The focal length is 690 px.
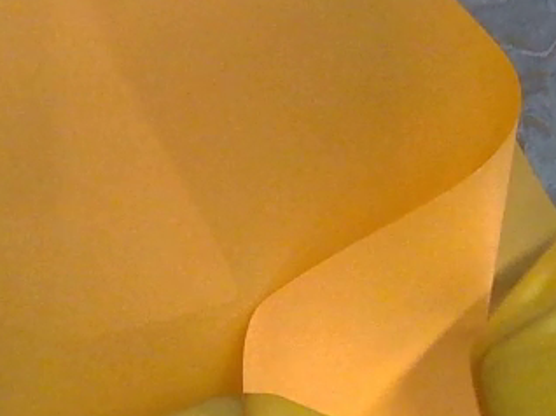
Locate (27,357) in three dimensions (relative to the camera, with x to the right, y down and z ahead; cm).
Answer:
(-3.0, 1.8, 8.2)

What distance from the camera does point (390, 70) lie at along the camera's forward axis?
0.381 ft

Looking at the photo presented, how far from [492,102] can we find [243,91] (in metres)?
0.053

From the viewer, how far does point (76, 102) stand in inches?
3.40

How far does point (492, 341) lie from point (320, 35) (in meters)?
0.052

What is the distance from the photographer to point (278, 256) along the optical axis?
0.102 m

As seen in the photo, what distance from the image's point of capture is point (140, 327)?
3.54 inches

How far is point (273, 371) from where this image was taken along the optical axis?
0.327 feet

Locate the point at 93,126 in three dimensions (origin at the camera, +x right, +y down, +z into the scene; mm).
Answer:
(-24, -11, 88)

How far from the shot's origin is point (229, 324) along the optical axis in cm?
9.7

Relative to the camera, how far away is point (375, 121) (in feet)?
0.374

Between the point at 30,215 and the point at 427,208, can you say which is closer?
the point at 30,215

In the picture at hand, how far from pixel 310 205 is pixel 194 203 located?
0.77 inches

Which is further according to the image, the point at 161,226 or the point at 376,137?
the point at 376,137

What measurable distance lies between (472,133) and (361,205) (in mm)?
30

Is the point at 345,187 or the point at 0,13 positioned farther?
the point at 345,187

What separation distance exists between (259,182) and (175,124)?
0.61 inches

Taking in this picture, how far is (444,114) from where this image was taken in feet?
0.403

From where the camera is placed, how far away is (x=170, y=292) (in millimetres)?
92

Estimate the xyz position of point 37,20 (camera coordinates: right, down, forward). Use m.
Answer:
(-0.030, -0.024, 0.084)

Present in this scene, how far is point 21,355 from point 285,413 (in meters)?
0.033
